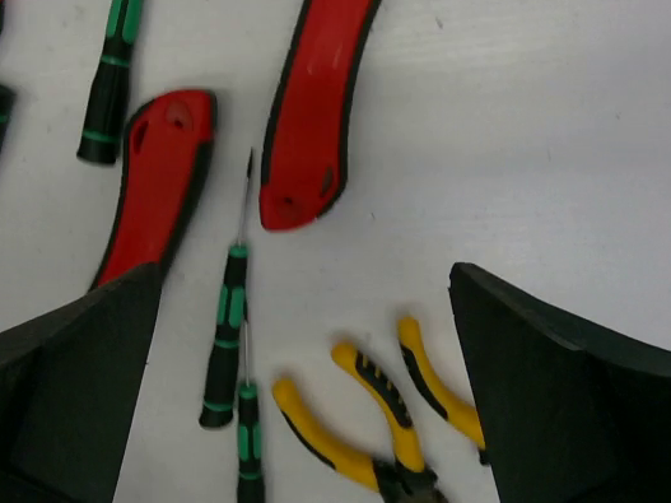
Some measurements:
If someone crossed the red handle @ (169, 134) over to the gripper's opposite side, would it move right or left as seen by the camera? Answer: Right
If x were measured rightward from the left edge, which of the red handle and the image centre would have the higher x, the object or the centre? Answer: The centre
